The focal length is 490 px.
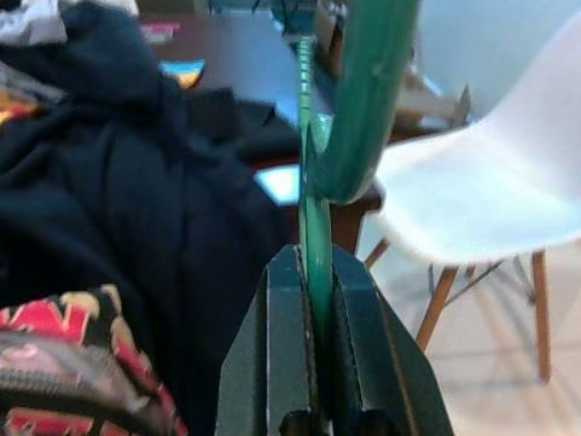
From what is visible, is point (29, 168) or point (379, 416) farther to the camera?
point (29, 168)

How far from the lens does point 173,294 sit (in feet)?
1.252

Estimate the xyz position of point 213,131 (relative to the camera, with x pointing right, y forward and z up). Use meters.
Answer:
(-0.077, 0.482, 0.086)

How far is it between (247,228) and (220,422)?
0.340 meters

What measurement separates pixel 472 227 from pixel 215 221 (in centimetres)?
71.1

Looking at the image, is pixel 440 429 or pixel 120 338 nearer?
pixel 440 429

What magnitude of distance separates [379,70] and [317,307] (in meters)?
0.045

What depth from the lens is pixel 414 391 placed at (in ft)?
0.231

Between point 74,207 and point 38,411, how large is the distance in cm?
15.5

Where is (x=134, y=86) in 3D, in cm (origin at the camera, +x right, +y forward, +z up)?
(-13.3, 41.0, 11.2)

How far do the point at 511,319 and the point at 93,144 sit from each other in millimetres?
1311

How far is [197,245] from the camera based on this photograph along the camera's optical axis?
390 millimetres

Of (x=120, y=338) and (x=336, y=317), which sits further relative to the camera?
(x=120, y=338)

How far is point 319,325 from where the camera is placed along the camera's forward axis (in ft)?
0.283

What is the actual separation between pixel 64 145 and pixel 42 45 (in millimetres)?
90

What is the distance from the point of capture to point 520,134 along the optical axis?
107.6 centimetres

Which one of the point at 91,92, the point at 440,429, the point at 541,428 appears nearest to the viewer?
the point at 440,429

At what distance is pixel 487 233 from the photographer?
958 millimetres

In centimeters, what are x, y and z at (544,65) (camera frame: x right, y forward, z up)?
(51.7, 102.0, 31.1)

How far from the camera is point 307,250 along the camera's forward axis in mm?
94

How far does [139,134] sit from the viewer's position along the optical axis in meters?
0.407

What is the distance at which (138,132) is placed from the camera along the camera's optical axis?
408mm

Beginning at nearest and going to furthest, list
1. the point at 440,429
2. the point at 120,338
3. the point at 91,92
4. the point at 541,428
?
the point at 440,429
the point at 120,338
the point at 91,92
the point at 541,428
